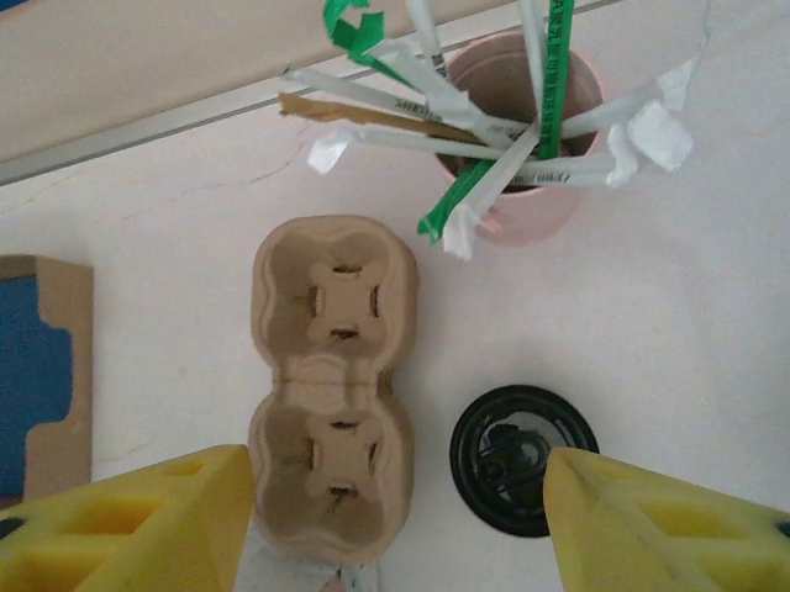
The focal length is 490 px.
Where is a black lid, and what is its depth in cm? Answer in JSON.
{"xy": [506, 434], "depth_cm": 31.7}
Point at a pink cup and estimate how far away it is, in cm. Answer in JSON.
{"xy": [489, 68], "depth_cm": 28.6}
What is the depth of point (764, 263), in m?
0.316
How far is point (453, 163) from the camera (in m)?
0.265
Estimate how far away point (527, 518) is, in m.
0.299
